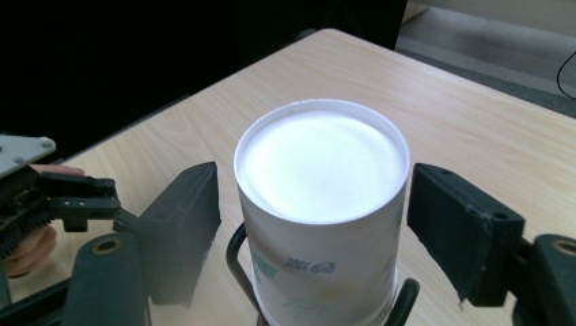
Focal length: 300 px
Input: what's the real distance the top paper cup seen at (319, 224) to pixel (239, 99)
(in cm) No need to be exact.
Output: About 40cm.
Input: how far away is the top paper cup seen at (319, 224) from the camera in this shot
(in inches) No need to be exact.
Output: About 3in.
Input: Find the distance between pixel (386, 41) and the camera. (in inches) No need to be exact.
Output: About 56in.
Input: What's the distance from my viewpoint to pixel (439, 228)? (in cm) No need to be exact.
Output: About 9cm.
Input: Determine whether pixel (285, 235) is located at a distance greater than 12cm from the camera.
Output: No.
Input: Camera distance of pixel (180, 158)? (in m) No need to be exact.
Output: About 0.39m.
